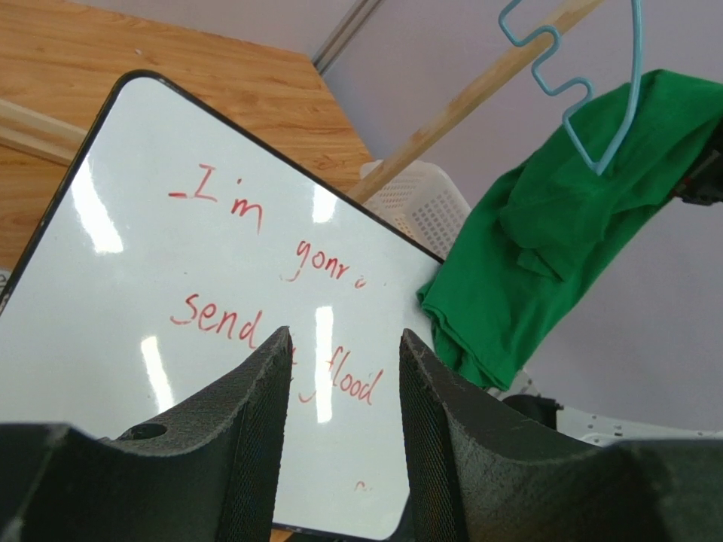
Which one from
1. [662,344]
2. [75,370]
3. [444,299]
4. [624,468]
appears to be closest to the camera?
[624,468]

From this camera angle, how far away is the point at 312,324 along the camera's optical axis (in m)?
0.436

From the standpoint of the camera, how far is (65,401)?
0.325 metres

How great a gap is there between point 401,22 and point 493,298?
0.659 meters

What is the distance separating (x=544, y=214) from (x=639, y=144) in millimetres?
94

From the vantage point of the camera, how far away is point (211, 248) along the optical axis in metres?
0.379

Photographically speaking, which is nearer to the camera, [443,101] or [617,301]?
[617,301]

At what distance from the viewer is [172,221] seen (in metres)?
0.361

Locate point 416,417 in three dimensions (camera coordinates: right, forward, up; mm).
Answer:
(12, 106, -32)

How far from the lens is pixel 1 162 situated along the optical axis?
1.492 feet

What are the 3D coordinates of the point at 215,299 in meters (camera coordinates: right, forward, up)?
(-0.116, 0.382, -0.023)

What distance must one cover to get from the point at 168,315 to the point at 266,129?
1.599ft

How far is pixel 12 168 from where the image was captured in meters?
0.458

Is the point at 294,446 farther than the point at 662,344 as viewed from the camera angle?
No

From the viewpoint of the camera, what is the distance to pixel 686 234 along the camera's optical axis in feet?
2.403

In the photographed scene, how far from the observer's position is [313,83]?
966 mm

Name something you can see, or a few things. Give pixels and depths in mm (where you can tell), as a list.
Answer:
- white perforated basket (430, 203): 902 mm
- hanger (637, 68)
